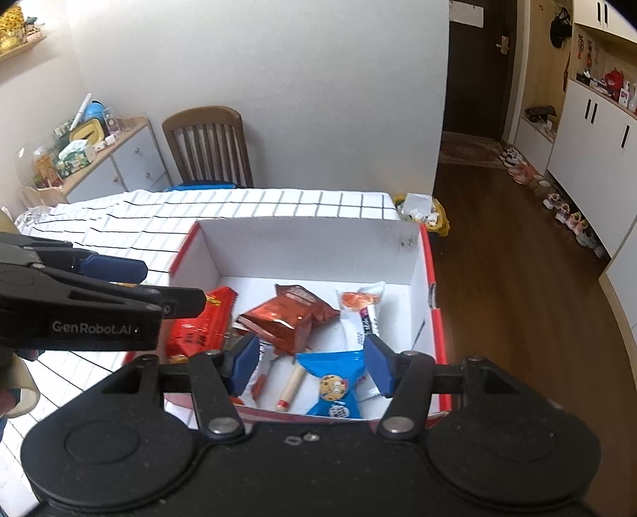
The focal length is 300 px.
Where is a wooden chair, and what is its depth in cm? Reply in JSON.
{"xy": [207, 147], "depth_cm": 114.7}
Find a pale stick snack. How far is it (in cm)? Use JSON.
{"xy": [293, 386], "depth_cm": 29.5}
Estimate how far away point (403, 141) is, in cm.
106.2
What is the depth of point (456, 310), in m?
1.165
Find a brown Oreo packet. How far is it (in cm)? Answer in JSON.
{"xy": [287, 318], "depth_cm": 29.8}
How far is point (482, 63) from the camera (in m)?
1.741
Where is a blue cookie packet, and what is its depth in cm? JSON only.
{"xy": [335, 382], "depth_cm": 25.1}
